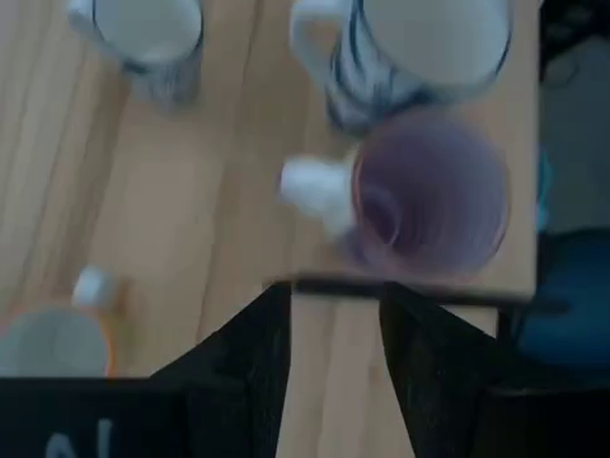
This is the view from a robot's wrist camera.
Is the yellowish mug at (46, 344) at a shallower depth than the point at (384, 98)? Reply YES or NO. NO
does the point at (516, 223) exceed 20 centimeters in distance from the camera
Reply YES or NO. YES
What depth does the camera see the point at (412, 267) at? Close to 20.8 centimeters.
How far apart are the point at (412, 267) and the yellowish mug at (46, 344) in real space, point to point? ~26.1 centimeters
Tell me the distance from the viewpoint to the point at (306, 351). The camera is 42.9 centimeters from the point at (306, 351).
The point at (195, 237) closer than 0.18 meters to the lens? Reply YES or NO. NO
